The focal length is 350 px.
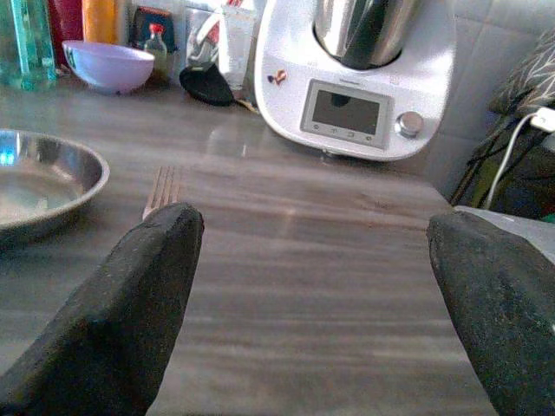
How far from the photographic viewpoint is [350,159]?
526 mm

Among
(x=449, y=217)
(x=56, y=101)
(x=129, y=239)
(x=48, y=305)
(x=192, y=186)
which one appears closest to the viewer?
(x=129, y=239)

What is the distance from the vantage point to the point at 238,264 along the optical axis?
0.807 feet

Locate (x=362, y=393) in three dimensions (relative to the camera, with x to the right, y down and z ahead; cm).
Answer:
(4.3, 9.6, 17.4)

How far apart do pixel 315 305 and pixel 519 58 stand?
0.815 m

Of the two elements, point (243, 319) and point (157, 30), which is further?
point (157, 30)

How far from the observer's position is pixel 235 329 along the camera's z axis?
19.4 centimetres

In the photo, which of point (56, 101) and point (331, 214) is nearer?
point (331, 214)

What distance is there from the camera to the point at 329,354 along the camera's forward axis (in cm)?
19.1

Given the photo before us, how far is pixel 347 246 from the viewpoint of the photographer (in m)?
0.297

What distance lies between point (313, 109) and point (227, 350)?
387mm

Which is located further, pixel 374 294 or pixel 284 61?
pixel 284 61

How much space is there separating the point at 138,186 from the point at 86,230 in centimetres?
7.9

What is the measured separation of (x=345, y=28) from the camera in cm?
49.6

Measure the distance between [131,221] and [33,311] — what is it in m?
0.096

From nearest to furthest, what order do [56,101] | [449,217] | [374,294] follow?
[449,217] → [374,294] → [56,101]

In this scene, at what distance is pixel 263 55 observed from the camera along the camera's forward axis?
1.684 feet

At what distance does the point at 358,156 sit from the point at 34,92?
0.474 metres

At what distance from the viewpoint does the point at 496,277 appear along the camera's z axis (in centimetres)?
7.2

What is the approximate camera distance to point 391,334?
21.4 centimetres

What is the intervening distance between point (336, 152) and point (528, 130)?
1.178 feet

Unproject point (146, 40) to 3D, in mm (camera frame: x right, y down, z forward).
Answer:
(-244, -302, 651)

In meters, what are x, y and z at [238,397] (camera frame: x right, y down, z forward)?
(-0.018, 0.090, 0.159)
